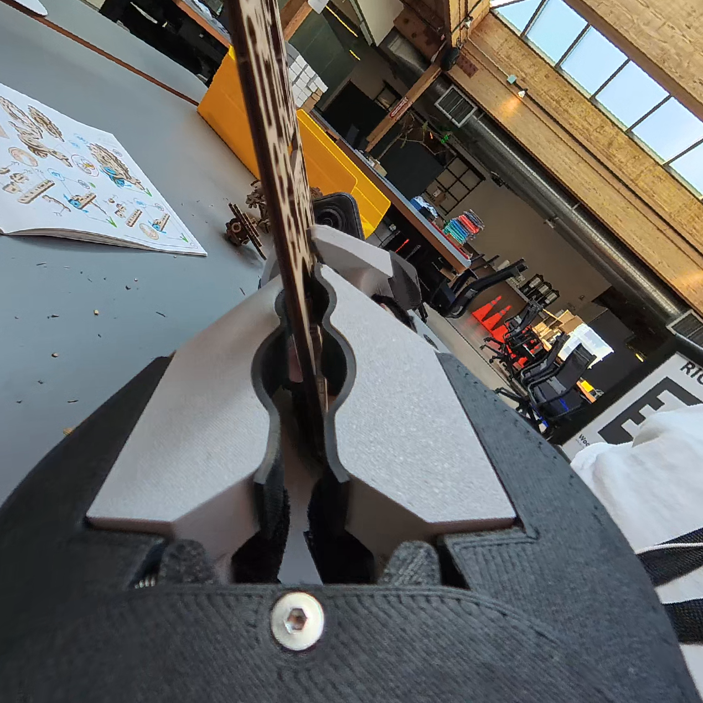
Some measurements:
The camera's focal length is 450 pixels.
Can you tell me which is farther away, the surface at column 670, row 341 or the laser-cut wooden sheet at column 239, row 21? The surface at column 670, row 341, I'd say.
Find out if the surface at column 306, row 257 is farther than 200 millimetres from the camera no
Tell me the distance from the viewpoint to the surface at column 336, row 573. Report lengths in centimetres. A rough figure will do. About 21 centimetres from the camera.
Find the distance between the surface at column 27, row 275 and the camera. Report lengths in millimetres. It's about 184 millimetres away.
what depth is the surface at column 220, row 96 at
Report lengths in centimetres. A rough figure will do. The depth is 60 centimetres.
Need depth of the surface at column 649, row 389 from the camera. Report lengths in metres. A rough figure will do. Estimated at 0.85 metres.
